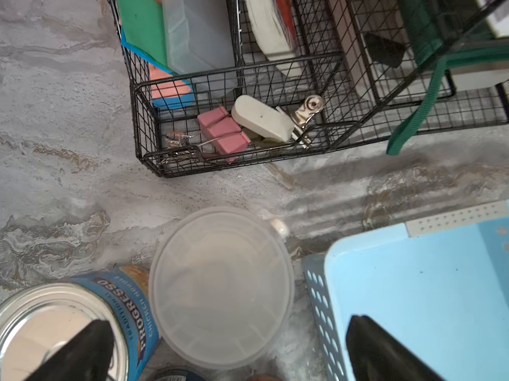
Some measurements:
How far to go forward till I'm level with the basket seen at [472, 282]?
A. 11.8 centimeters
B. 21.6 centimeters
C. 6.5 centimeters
A
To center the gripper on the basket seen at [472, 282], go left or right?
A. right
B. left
A
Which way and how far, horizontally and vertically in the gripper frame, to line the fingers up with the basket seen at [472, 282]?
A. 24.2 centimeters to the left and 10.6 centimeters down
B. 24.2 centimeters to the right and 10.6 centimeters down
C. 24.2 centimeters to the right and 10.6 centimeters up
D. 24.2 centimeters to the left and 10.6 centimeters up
B
